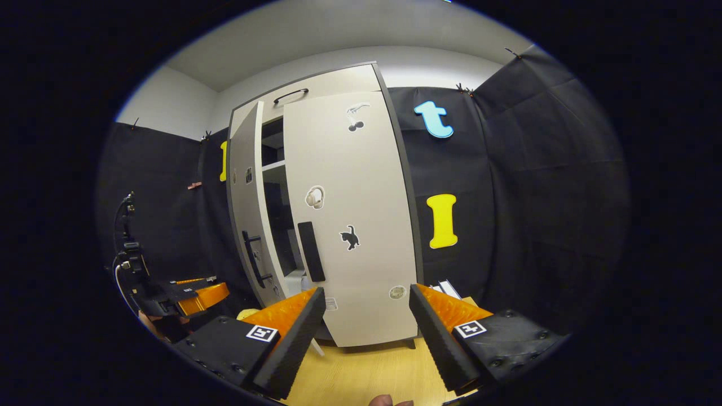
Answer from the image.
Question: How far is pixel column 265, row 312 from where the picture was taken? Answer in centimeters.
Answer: 8.8 centimeters.

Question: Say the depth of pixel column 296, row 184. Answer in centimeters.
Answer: 38.8 centimeters.

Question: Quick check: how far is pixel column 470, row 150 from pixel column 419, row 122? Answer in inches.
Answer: 14.1 inches.

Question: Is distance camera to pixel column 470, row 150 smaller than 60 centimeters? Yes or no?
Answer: No.

